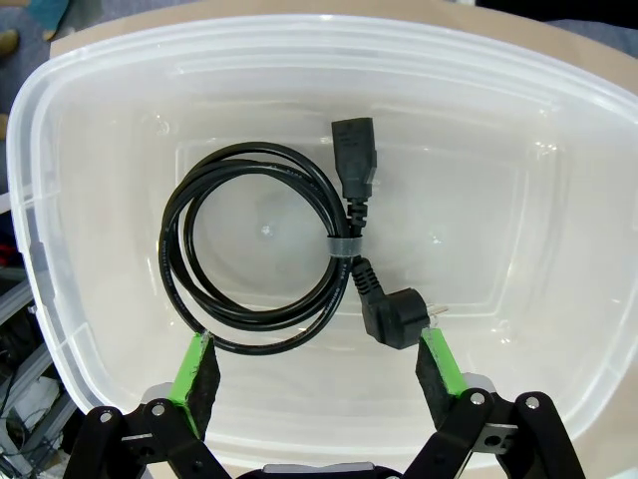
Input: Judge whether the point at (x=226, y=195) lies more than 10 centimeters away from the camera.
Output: yes
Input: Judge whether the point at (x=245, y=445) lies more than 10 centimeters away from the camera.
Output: yes
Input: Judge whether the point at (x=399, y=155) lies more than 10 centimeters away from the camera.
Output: yes
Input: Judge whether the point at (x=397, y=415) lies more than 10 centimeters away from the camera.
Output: yes
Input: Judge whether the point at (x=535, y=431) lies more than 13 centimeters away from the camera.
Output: no
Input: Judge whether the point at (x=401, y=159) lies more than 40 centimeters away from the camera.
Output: no
